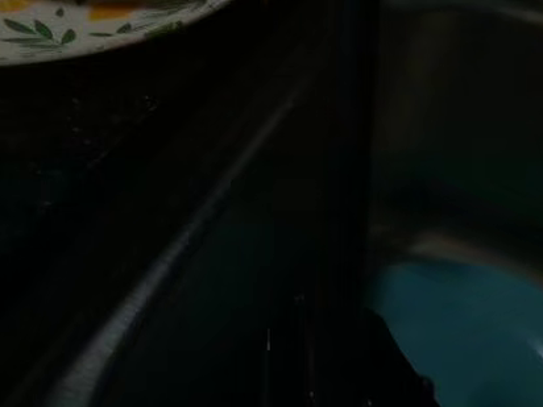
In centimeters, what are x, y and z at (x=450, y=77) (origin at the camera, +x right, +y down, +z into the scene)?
(10.1, -7.2, 30.5)

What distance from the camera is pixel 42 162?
13.3 cm

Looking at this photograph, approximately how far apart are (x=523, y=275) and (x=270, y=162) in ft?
0.795

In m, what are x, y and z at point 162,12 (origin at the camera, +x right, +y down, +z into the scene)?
(-0.036, -0.063, 0.179)

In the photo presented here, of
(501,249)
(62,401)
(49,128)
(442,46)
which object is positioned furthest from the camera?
(501,249)

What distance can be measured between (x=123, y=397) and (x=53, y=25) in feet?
0.383

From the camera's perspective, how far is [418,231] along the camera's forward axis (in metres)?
0.366

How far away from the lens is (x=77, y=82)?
156mm

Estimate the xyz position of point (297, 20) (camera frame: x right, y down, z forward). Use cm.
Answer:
(1.1, -7.6, 22.4)

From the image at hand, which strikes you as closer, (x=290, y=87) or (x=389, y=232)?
(x=290, y=87)

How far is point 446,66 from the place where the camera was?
30.1cm

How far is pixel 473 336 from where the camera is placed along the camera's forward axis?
0.323 metres

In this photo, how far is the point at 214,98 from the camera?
0.178 metres

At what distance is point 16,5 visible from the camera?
17.8 centimetres

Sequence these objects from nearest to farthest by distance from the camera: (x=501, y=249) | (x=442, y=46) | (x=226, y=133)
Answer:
(x=226, y=133) → (x=442, y=46) → (x=501, y=249)

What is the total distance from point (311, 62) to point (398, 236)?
177 millimetres

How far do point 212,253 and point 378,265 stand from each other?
0.708ft

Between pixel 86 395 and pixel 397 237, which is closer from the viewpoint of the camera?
pixel 86 395

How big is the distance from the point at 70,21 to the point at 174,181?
2.54 inches

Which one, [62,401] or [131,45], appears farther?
[131,45]

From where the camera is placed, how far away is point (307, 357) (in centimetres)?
7.9

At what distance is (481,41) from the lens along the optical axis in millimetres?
289

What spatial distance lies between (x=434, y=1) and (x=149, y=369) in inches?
9.53
